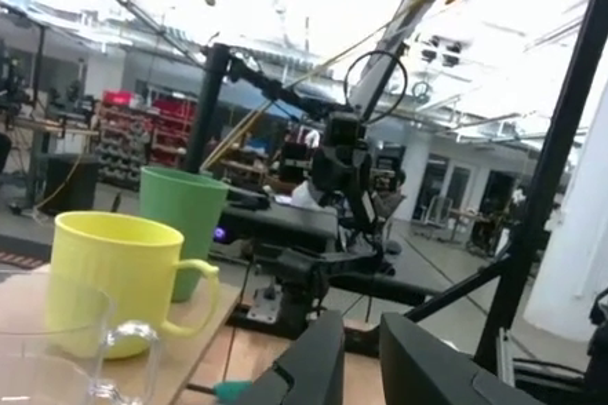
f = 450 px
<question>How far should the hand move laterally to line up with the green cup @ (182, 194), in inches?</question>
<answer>left 5.8</answer>
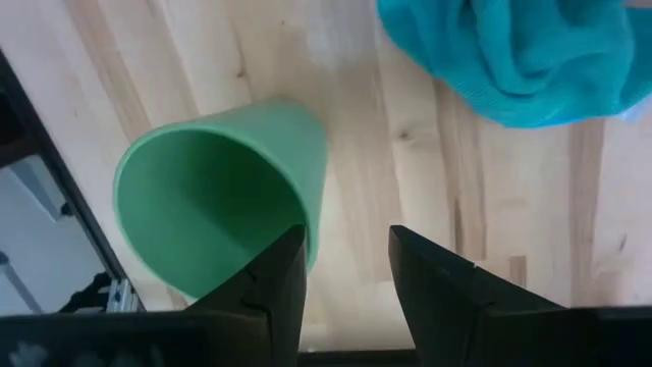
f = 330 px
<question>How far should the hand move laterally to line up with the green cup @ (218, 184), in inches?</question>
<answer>left 2.8</answer>
